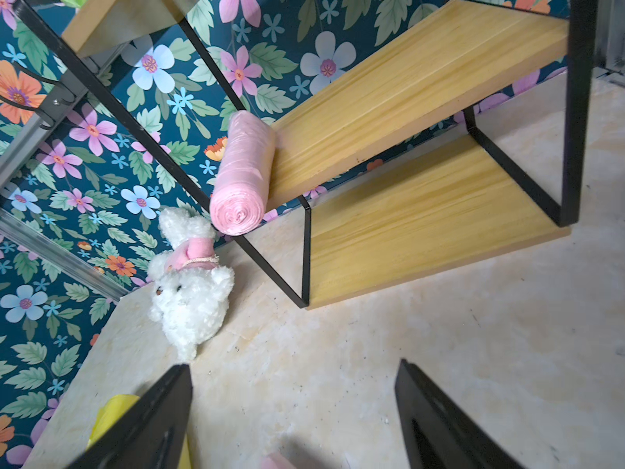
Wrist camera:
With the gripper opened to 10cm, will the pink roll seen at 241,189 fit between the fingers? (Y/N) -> Y
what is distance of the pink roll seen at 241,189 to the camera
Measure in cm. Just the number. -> 21.2
